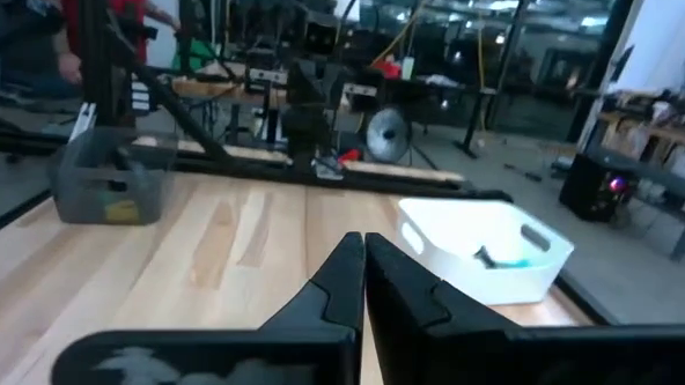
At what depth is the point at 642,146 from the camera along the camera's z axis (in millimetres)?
3406

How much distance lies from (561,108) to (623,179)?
207.1 centimetres

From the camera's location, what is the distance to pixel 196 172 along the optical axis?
2.296ft

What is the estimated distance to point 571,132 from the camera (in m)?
4.998

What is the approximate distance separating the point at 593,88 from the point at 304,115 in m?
5.340

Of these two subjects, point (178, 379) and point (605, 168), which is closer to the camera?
point (178, 379)

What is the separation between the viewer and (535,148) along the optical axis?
5198mm

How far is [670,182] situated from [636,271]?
39.12 inches

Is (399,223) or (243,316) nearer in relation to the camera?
(243,316)

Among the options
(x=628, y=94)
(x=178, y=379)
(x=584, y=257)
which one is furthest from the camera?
(x=628, y=94)

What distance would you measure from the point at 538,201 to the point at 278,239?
3478 millimetres

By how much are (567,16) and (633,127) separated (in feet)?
6.257

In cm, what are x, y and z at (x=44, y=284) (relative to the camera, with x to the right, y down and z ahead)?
(-30.3, 9.4, 37.5)

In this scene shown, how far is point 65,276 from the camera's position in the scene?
39.0 cm

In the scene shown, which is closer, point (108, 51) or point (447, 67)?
point (108, 51)

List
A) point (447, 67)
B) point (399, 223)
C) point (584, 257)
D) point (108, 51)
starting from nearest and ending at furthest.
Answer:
point (399, 223)
point (108, 51)
point (584, 257)
point (447, 67)

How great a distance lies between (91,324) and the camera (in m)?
0.342

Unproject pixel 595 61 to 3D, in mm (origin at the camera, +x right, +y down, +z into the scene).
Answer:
(3153, -1632, 4690)

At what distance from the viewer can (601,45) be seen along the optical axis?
4618mm

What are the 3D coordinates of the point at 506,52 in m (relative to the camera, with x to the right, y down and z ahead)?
(1.987, -1.703, 4.567)

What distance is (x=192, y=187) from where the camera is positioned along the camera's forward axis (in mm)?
641

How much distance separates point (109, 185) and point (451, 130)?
15.840 feet

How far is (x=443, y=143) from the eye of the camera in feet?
15.635
